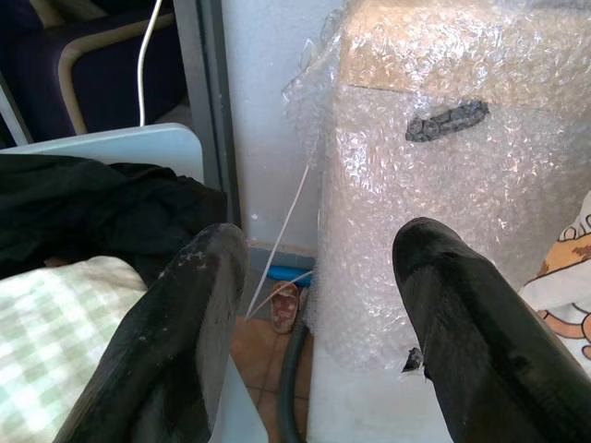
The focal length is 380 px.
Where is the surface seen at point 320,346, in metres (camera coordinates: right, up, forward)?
(0.024, -0.147, 0.439)

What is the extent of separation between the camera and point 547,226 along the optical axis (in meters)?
0.266

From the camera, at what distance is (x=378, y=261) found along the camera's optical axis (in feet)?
1.062

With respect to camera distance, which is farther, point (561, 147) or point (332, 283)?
point (332, 283)

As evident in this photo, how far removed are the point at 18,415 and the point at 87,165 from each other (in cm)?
21.4

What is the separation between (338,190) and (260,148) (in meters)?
0.666

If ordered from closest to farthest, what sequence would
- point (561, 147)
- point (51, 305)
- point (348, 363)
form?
1. point (561, 147)
2. point (51, 305)
3. point (348, 363)

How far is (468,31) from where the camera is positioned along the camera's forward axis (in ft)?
0.759

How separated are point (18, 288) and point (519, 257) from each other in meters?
0.433

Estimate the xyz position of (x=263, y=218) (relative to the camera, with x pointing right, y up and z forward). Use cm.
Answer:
(-10.2, 0.9, 106.3)

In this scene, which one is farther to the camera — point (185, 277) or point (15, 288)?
point (15, 288)

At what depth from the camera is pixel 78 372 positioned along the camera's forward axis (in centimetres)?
29.9

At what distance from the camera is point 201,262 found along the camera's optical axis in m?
0.073

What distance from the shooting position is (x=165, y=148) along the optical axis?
20.50 inches

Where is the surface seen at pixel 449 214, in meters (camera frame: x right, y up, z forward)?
(0.111, 0.005, 0.280)

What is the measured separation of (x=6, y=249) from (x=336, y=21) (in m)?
0.381

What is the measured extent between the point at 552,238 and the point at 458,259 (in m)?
0.246

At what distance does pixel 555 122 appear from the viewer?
9.29 inches

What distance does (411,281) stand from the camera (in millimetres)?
92

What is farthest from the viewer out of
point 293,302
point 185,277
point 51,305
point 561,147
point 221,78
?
point 293,302

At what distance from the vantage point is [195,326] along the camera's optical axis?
6.1 cm

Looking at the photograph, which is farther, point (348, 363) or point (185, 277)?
point (348, 363)

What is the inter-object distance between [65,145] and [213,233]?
47.8 cm
